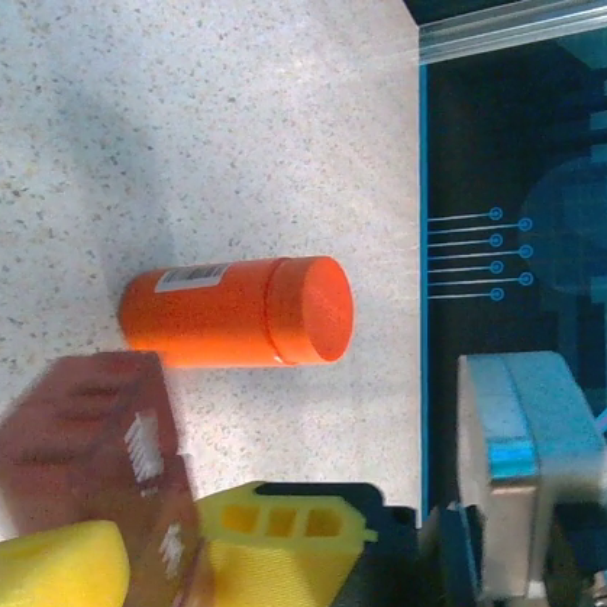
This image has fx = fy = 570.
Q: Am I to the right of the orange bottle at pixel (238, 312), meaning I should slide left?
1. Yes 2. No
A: 1.
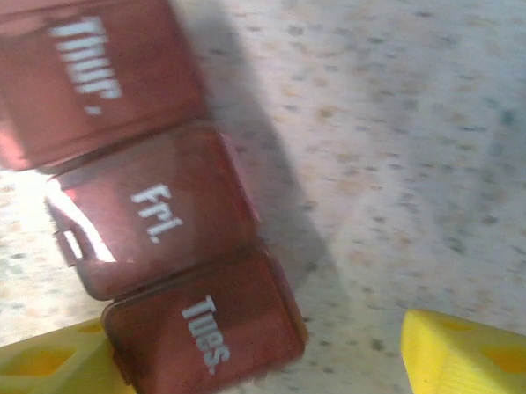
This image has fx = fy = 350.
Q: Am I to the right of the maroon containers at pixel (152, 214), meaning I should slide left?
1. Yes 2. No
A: 1.
